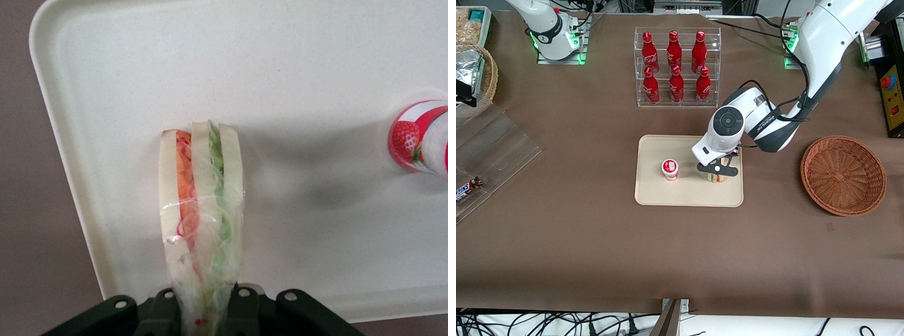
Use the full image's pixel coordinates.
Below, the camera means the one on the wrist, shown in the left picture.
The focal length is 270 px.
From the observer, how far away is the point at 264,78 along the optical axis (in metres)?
0.185

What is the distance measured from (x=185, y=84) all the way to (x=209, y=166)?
0.248 ft

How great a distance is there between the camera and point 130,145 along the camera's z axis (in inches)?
7.74

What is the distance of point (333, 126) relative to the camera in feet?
0.635

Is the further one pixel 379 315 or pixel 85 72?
pixel 379 315

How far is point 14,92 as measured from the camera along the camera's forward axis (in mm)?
191

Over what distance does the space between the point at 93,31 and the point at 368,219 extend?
9.46 inches

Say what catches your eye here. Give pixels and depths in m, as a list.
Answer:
- tray (315,105): 0.190 m
- sandwich (204,203): 0.128 m

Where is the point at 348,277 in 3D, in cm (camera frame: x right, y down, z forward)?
(10.3, 8.8, 22.6)

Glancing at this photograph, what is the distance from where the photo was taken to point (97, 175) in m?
0.202

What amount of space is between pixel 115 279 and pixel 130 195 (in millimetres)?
76

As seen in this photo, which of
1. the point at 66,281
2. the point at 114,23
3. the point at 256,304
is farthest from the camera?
the point at 66,281

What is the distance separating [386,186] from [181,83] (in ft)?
0.558

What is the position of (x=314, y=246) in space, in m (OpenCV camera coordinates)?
(0.071, 0.060, 0.218)

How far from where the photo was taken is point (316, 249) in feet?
0.718

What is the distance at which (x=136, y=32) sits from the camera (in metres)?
0.178

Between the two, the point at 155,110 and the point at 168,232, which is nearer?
the point at 168,232

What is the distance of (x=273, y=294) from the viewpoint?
9.03 inches
